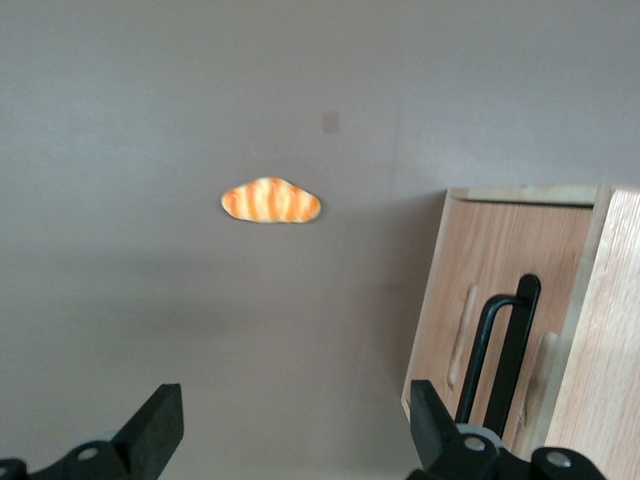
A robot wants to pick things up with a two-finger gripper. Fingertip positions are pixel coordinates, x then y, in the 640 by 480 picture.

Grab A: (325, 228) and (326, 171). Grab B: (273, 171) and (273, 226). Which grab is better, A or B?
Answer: B

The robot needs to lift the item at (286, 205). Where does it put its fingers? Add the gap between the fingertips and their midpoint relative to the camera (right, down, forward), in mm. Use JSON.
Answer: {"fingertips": [[272, 170], [273, 227]], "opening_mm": 81, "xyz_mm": [-72, -66, 554]}

